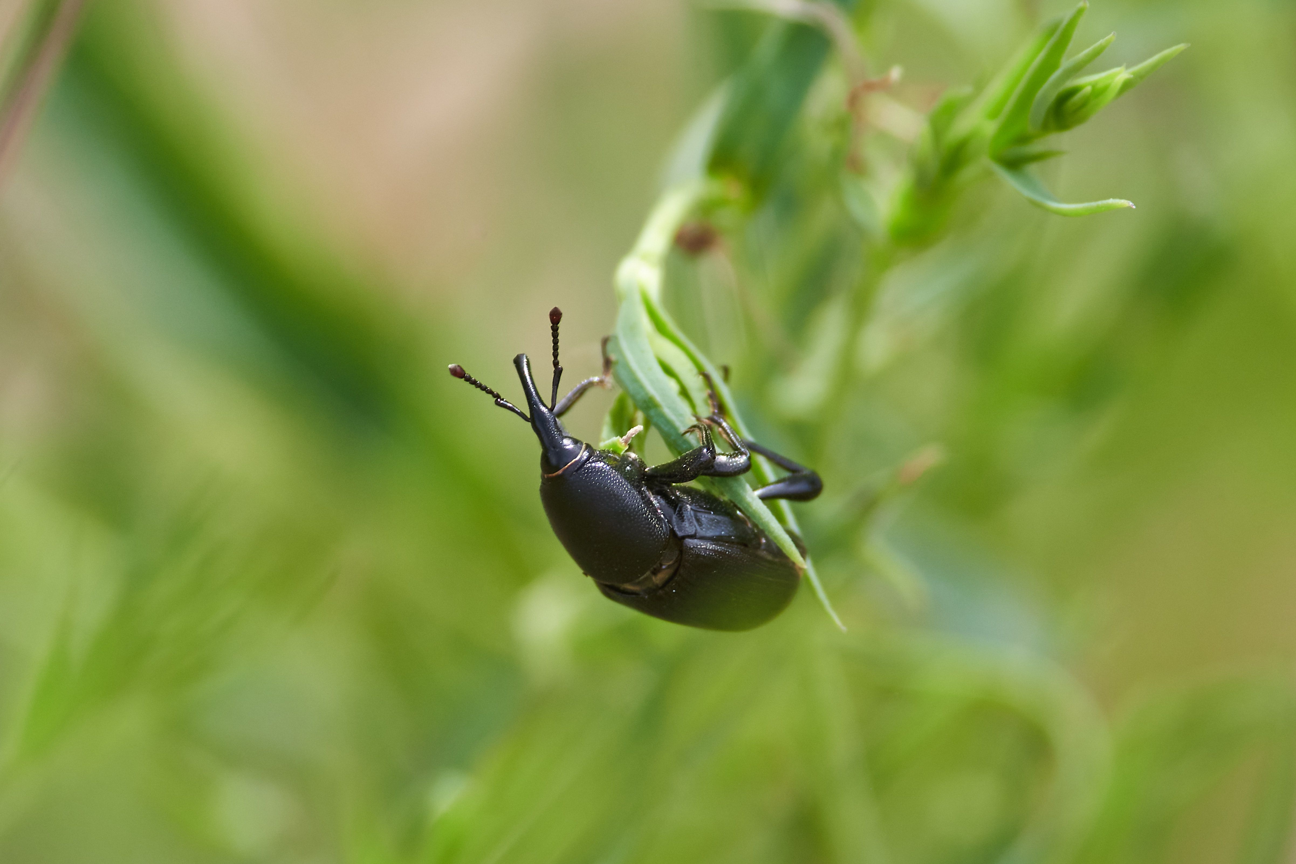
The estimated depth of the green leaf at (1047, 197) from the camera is 0.042m.
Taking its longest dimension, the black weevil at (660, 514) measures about 0.016m.
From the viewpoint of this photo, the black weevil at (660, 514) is 0.057m away.
